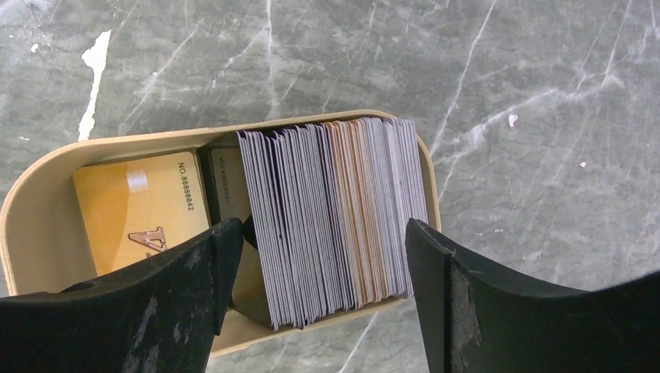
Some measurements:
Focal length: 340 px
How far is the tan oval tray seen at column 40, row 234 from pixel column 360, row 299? 14.1 cm
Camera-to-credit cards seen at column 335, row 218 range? 15.0 cm
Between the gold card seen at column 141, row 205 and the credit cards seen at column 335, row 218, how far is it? 9.7 cm
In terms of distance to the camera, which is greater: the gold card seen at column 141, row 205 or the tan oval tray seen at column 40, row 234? the gold card
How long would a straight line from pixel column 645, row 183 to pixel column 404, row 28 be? 25.2 cm
